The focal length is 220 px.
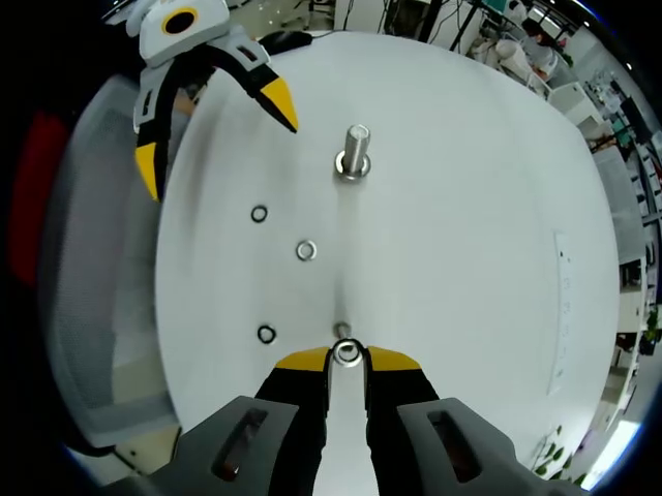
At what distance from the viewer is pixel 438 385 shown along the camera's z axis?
18.9 centimetres

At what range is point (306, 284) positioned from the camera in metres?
0.201

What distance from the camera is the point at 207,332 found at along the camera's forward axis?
188 millimetres

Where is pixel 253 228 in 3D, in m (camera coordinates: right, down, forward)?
(-0.084, -0.024, 0.207)

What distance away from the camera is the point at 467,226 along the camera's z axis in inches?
8.60

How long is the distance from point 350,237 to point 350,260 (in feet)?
0.075

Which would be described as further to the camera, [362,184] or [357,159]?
[362,184]

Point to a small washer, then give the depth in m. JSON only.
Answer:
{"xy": [349, 353], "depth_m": 0.129}

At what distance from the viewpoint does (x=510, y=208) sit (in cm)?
22.8

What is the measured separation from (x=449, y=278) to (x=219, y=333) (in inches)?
9.57

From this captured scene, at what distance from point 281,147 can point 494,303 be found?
30.7 centimetres

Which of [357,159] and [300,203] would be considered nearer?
[357,159]

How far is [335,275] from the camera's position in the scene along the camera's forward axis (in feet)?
0.667

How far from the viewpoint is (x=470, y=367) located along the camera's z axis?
19.3 cm

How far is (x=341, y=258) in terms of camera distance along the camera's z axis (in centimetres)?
20.6

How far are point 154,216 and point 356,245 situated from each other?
25.8 centimetres

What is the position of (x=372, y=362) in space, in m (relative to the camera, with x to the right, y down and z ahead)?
(0.016, 0.049, 0.089)

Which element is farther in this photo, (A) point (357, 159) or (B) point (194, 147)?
(B) point (194, 147)
